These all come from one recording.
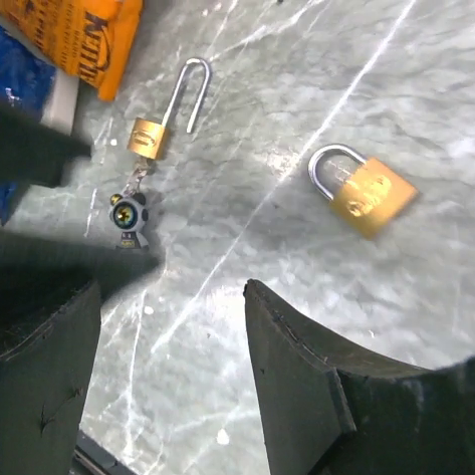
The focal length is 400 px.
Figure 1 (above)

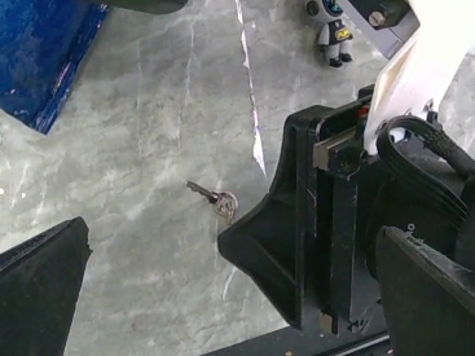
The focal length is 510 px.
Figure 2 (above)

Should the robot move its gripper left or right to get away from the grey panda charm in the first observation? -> right
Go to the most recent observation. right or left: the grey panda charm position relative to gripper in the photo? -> right
